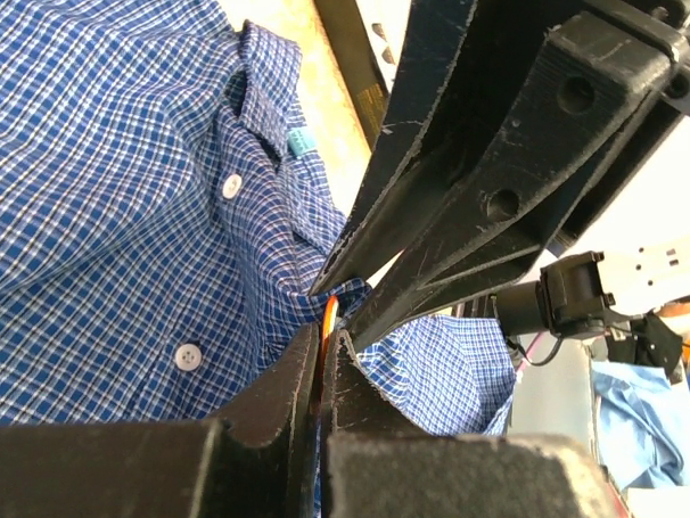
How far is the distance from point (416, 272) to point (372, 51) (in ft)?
0.98

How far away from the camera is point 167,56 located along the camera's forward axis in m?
0.23

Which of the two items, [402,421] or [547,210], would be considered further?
[547,210]

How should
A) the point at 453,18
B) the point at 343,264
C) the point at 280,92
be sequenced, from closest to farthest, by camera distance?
the point at 453,18 < the point at 343,264 < the point at 280,92

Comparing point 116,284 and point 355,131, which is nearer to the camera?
point 116,284

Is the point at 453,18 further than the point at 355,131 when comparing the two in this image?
No

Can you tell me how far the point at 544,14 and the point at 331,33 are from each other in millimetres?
324

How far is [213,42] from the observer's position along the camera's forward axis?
25.0 cm

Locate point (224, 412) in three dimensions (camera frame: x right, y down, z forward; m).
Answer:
(-0.022, 0.028, 0.082)

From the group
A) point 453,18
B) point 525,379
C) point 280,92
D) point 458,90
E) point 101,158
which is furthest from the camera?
point 525,379

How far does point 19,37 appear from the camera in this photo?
18.9 cm

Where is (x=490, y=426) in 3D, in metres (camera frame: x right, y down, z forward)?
(0.137, 0.158, 0.415)

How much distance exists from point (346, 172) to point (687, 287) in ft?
1.10

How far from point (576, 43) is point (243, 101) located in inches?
8.50

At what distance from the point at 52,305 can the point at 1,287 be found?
2.1 centimetres

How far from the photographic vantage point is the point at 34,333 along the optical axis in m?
0.17

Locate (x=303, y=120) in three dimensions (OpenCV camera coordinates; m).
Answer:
(-0.030, -0.102, 0.326)

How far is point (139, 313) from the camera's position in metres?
0.20

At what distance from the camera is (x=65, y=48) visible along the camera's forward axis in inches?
7.78

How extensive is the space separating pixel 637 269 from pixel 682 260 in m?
0.04

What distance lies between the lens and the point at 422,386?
379 millimetres

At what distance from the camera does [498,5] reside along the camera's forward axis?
0.11m

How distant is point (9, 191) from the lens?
0.522ft
